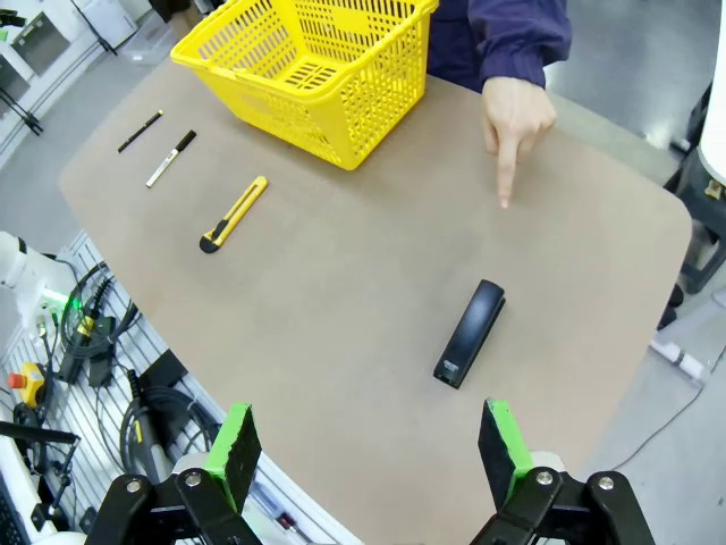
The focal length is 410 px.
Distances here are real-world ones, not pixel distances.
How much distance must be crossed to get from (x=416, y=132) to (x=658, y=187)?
1.210ft

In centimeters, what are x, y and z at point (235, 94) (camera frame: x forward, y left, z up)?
(54.4, 18.9, 27.8)

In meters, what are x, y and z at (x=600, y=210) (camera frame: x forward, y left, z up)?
(0.477, -0.312, 0.097)

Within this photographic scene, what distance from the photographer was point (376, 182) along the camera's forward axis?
56.7cm

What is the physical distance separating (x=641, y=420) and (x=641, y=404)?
54 millimetres

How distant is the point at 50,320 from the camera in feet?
2.50

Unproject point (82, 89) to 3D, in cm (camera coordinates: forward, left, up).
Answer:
(288.2, 260.6, 180.6)

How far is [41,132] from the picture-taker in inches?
111.03

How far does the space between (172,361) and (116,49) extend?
3.87 meters

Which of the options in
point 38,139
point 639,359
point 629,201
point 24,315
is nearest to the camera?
point 639,359

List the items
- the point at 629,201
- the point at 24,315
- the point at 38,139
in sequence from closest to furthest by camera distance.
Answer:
the point at 629,201 → the point at 24,315 → the point at 38,139

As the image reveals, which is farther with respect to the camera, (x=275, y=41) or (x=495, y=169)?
(x=275, y=41)

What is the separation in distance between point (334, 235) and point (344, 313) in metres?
0.11

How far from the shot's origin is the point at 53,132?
2719mm

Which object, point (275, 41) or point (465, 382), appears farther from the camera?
point (275, 41)

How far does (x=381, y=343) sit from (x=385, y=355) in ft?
0.05

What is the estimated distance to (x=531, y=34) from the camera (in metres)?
0.41

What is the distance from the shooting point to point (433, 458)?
0.42 metres

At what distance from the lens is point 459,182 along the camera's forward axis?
538mm

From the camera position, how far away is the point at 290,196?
591mm

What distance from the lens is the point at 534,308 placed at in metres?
0.45

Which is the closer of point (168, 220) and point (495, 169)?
point (495, 169)

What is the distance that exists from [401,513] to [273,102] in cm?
50.7
